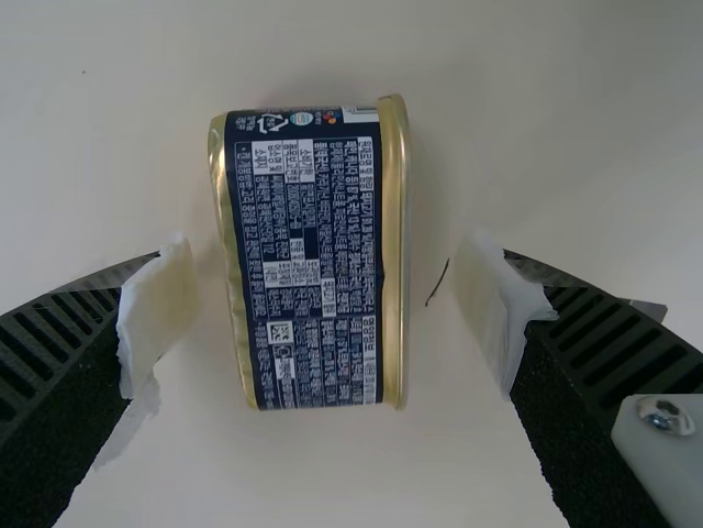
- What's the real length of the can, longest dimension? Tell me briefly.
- My estimate is 84 mm.
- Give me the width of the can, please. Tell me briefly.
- It measures about 48 mm.
